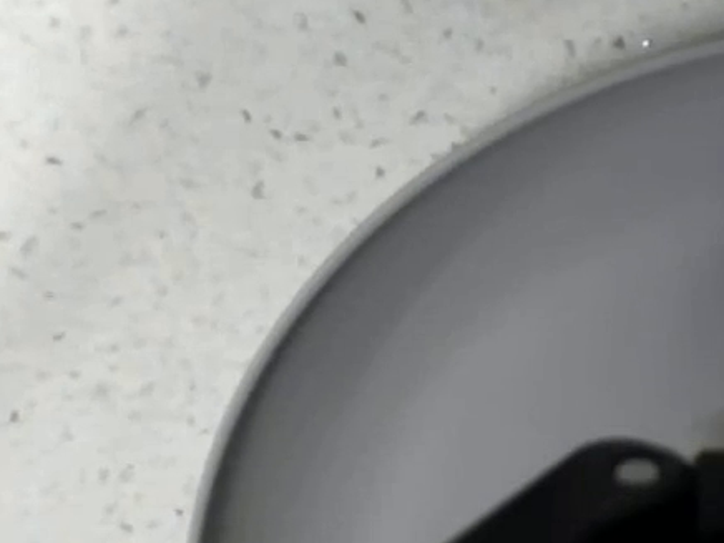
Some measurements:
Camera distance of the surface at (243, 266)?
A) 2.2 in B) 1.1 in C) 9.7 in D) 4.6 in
C
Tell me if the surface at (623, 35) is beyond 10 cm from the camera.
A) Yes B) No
A
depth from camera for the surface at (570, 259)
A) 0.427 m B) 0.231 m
B
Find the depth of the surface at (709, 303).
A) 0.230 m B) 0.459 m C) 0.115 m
A
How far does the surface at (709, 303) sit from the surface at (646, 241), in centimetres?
1.8 cm
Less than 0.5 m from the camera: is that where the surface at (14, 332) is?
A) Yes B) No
A
